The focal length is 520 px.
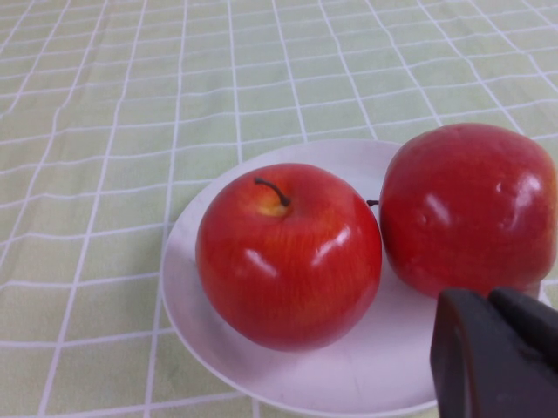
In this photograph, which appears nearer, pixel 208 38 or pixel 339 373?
pixel 339 373

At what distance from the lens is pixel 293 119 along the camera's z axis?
0.399 meters

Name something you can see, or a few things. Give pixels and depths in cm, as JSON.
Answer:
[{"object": "apples", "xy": [288, 252], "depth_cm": 20.0}, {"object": "white plate", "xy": [288, 383], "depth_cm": 23.4}]

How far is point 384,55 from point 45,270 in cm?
32.5

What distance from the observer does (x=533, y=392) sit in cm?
4.2

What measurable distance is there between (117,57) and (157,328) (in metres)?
0.331

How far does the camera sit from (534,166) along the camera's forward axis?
21.2 centimetres

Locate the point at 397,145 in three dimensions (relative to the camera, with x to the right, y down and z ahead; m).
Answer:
(0.075, -0.043, 0.324)

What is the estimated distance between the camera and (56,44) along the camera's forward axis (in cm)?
54.3

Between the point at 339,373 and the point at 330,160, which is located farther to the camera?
the point at 330,160

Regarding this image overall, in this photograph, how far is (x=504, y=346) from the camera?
0.067m

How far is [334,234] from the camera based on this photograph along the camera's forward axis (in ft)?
0.671

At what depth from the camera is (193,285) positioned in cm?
27.4

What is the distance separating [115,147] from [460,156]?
0.261 meters

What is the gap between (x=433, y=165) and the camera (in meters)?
0.225

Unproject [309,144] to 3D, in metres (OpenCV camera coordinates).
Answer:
(0.021, -0.046, 0.333)

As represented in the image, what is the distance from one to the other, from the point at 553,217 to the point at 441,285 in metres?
0.051

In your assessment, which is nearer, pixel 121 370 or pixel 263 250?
pixel 263 250
